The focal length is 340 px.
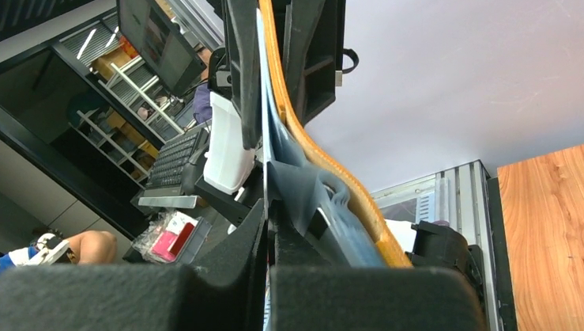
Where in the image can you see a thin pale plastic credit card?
[264,176]

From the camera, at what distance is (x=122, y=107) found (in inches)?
162.51

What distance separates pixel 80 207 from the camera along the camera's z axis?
3.728 meters

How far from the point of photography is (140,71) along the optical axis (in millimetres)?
4112

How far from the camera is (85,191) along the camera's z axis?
3798 millimetres

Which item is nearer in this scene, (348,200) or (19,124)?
(348,200)

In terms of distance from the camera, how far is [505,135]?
635 mm

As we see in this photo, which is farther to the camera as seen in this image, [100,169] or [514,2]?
[100,169]

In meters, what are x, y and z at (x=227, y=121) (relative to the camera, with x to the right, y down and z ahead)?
(-0.071, -0.048, 0.373)

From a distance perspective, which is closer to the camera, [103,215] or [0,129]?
[0,129]

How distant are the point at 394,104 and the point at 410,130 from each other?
0.069m

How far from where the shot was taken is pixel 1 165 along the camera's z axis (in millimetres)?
3421

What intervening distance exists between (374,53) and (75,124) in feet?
14.802

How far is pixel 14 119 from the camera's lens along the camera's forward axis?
11.295 feet

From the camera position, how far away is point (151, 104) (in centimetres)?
412.4

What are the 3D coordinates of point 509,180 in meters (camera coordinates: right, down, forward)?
(0.385, 0.027, 0.606)

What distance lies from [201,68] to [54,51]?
4.448 meters

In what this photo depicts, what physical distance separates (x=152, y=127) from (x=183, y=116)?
425mm
